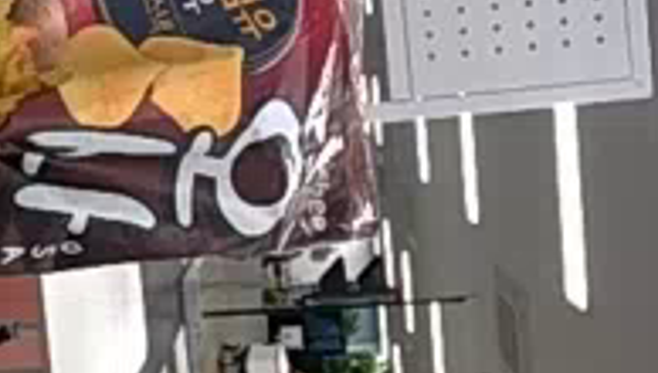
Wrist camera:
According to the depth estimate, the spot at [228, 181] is 0.221 m from the camera.
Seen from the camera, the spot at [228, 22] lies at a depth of 0.218 m.
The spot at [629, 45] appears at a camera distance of 0.597 m.
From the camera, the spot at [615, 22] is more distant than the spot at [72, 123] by 0.401 m.
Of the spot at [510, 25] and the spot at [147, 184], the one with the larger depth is the spot at [510, 25].
